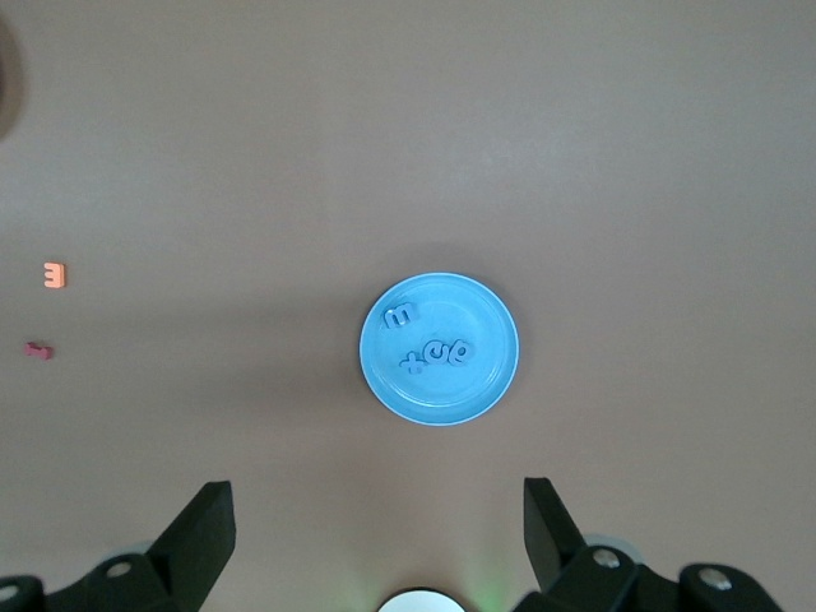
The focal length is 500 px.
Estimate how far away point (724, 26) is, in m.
0.560
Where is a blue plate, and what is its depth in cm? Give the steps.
Location: (440, 337)
Edge pixels: (360, 349), (518, 349)
Apparent size = 518 - 360 = 158 px
Physical size: about 19.7 cm
Distance = focal length * physical size / apparent size = 500 * 19.7 / 158 = 62.3 cm
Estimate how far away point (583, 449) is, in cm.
65.8
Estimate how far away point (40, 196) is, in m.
0.621
